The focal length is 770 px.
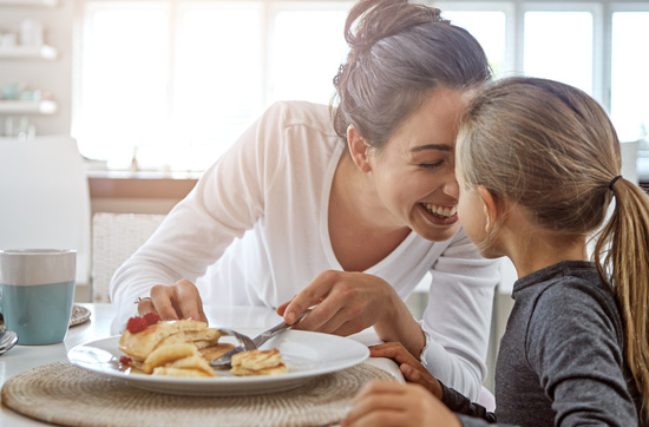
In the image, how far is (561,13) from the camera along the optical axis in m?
5.75

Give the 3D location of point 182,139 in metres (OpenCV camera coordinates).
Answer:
(-1.08, -0.56, 5.80)

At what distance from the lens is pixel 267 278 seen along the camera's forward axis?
1.63 m

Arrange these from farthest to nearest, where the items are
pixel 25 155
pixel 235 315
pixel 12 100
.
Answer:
1. pixel 12 100
2. pixel 25 155
3. pixel 235 315

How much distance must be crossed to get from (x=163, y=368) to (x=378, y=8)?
3.20ft

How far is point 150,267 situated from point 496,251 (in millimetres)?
611

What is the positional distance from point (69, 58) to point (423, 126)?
4885 mm

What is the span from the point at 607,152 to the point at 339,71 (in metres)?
0.69

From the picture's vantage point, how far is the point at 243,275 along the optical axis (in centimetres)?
171

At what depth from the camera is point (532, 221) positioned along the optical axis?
40.5 inches

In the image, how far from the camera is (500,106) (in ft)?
3.46

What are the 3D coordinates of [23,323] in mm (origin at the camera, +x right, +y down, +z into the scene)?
(-390, 143, 978)

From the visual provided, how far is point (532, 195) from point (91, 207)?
1856mm

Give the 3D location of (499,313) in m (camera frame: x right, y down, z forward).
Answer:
(0.62, 0.35, 2.73)

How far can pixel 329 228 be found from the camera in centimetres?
158

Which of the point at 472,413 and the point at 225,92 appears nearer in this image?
the point at 472,413

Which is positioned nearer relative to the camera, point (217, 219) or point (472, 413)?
point (472, 413)

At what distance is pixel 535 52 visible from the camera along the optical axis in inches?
226

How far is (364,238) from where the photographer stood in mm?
1596

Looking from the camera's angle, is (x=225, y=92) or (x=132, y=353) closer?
(x=132, y=353)

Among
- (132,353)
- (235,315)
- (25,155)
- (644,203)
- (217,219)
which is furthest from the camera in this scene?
(25,155)

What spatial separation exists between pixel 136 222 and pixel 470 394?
101 cm

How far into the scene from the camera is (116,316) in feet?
3.99
